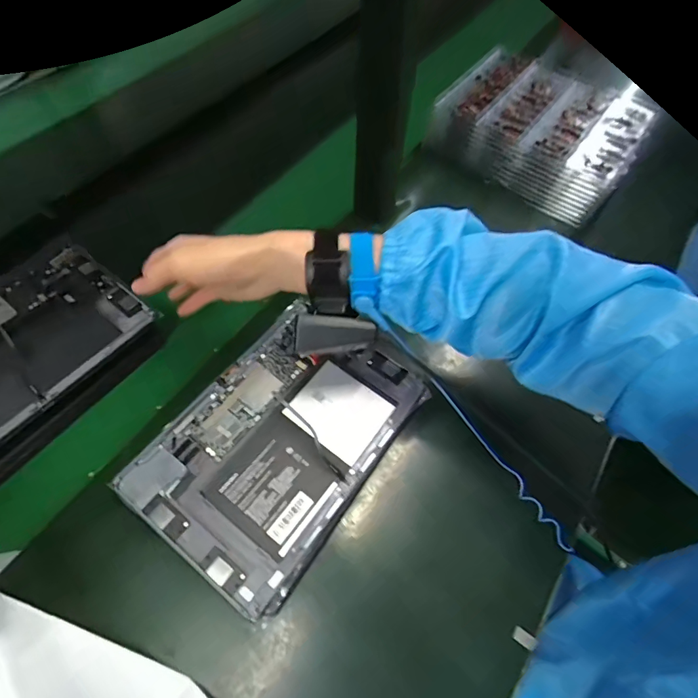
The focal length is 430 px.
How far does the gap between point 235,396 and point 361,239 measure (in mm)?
194

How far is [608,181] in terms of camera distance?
49.9 centimetres

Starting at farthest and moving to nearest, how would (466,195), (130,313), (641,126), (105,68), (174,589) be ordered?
1. (105,68)
2. (466,195)
3. (641,126)
4. (130,313)
5. (174,589)

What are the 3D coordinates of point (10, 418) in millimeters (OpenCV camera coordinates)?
(-303, 62, 381)

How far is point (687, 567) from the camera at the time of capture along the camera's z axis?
26.4 cm

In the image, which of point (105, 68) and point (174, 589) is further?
point (105, 68)

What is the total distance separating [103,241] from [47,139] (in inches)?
14.81

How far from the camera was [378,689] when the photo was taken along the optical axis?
333 mm

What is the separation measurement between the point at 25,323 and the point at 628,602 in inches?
22.69

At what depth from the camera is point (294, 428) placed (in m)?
0.40

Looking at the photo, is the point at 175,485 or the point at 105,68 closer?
the point at 175,485

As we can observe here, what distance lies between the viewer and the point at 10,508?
38.9 cm

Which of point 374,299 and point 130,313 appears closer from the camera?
point 374,299

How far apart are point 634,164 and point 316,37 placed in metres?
0.58

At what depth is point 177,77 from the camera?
818 mm

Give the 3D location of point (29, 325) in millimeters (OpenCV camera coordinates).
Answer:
(-322, -24, 430)

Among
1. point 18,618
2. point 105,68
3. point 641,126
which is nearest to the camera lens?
point 18,618

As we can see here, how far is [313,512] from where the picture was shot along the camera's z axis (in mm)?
365

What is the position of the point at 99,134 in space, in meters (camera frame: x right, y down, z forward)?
(-0.479, -0.411, 0.818)

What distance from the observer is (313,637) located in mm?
344

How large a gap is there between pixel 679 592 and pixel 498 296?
0.22 meters

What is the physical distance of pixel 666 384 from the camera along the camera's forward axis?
259 millimetres

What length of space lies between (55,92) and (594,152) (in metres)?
0.90
